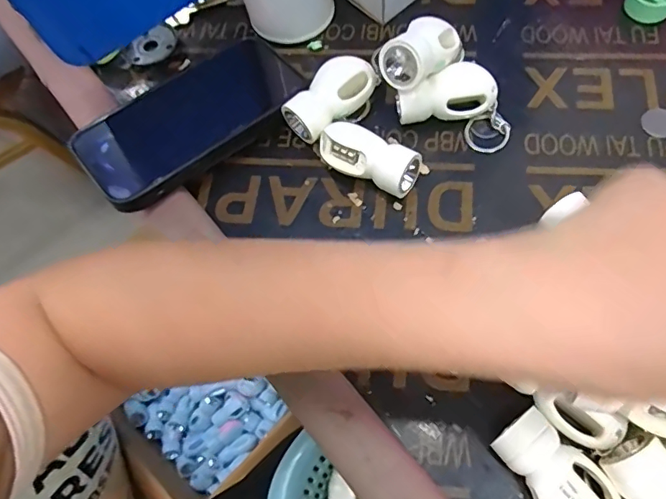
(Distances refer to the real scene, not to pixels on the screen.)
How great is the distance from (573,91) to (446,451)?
0.835ft

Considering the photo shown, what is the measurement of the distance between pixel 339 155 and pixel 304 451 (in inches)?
7.83

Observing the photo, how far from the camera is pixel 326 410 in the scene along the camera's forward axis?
265mm

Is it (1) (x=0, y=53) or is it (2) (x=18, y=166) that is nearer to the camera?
(1) (x=0, y=53)

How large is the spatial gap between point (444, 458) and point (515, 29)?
1.005ft

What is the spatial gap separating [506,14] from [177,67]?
0.252 m

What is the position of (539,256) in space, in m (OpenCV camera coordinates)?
(0.073, 0.002, 0.172)

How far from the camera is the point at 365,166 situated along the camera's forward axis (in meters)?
0.314

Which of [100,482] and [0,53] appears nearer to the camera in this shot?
[100,482]

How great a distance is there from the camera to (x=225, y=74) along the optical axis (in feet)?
1.272

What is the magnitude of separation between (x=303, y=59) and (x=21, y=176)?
78.6 centimetres

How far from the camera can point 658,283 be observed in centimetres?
15.5

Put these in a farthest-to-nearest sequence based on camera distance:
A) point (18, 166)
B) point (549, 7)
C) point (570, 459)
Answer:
point (18, 166), point (549, 7), point (570, 459)

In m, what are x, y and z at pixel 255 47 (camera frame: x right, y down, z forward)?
(-0.055, -0.147, 0.388)

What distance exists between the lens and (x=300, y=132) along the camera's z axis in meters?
0.349

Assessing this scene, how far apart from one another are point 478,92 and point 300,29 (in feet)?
0.507

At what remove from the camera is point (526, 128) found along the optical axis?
13.05 inches

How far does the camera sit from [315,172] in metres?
0.346

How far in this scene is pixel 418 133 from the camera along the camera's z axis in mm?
343

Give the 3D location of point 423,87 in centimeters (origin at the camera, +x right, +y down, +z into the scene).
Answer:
(5.9, -10.4, 32.5)

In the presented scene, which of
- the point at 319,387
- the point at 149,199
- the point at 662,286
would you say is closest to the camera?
the point at 662,286

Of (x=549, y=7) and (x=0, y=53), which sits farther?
(x=0, y=53)

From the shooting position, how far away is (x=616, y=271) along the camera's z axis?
16.0 cm
